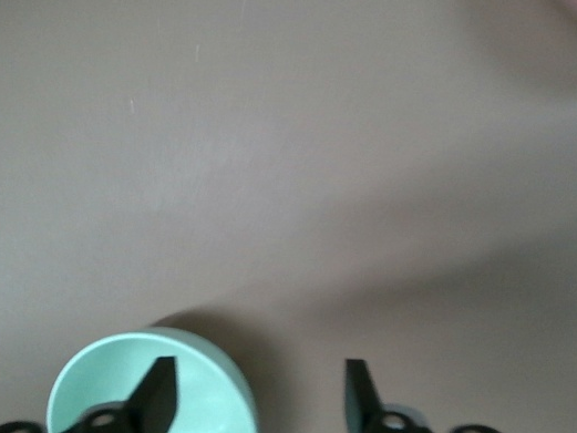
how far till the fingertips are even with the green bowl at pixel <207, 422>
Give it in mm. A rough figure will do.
126mm
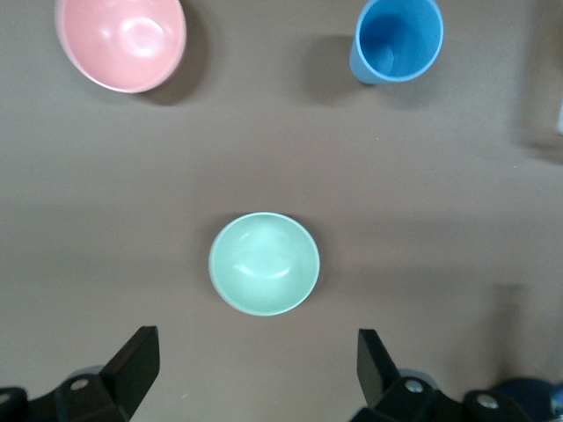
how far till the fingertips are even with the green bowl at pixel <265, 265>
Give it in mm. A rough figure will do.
304mm
